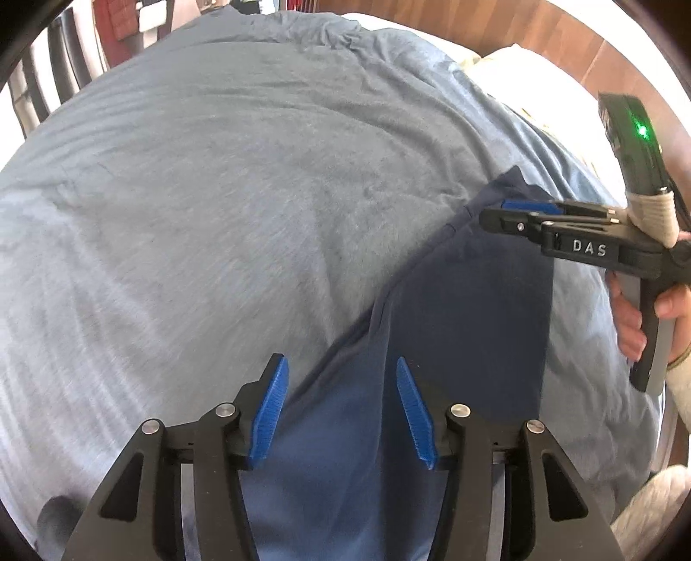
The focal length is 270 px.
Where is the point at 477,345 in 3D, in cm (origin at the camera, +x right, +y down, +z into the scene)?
(8.7, 3.3, 15.5)

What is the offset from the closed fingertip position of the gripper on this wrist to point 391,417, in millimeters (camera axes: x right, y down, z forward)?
(26, 32, 1)

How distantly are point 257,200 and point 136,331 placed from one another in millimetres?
151

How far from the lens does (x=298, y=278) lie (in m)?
0.193

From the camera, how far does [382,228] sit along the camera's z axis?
223 mm

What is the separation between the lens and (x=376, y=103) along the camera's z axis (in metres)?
0.312

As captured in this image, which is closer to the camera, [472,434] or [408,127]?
[472,434]

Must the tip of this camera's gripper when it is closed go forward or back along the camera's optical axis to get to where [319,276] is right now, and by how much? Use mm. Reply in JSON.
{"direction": "forward", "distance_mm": 66}

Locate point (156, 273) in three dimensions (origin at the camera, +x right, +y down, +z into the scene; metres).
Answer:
(-0.149, -0.016, 0.176)

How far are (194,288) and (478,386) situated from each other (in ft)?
0.684

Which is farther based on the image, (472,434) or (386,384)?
(386,384)

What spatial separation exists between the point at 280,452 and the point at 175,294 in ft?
0.448

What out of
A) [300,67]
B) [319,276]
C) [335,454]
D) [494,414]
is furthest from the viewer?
[300,67]

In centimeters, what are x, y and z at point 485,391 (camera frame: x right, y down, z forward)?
(9.2, 6.3, 14.7)

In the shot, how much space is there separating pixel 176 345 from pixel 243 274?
0.073 metres

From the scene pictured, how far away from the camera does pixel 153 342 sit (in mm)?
157

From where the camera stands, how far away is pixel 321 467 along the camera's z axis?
116mm

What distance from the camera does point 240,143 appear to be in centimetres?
24.6

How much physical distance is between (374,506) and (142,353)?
0.183m

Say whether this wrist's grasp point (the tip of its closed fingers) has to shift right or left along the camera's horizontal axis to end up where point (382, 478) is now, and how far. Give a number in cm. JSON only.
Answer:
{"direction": "right", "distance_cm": 2.1}

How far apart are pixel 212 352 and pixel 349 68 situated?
1.663 feet

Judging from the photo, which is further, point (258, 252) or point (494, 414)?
point (258, 252)

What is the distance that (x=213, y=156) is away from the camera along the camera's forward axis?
23.4 cm

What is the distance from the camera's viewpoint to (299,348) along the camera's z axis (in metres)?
0.175

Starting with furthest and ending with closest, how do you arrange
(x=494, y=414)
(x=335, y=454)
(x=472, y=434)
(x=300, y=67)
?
(x=300, y=67) > (x=494, y=414) > (x=335, y=454) > (x=472, y=434)

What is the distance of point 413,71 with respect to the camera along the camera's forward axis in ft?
1.220

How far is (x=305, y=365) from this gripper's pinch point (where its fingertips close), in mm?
49
